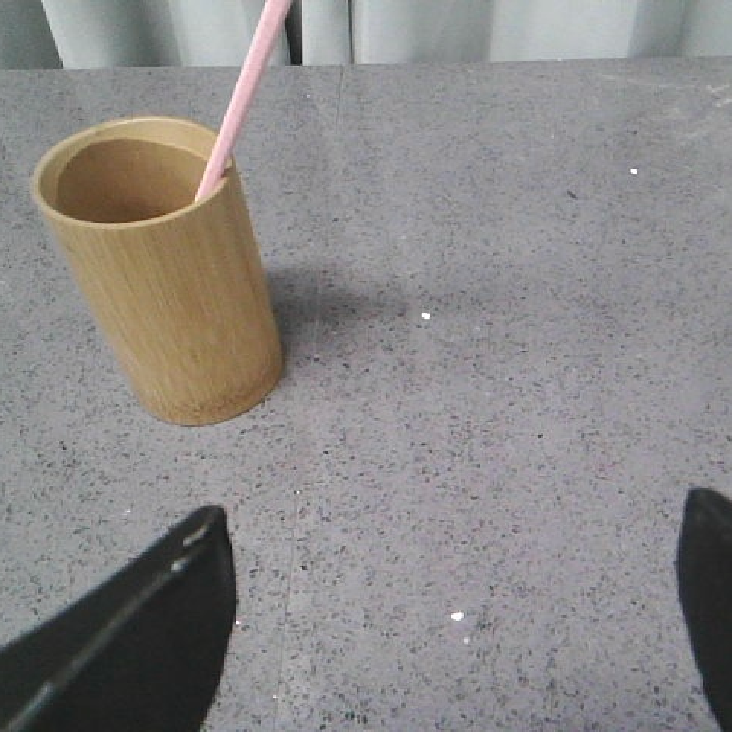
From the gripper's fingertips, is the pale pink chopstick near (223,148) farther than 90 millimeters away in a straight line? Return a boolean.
True

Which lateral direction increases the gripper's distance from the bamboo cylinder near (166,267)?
Right.

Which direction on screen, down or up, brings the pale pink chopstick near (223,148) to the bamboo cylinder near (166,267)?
Down.

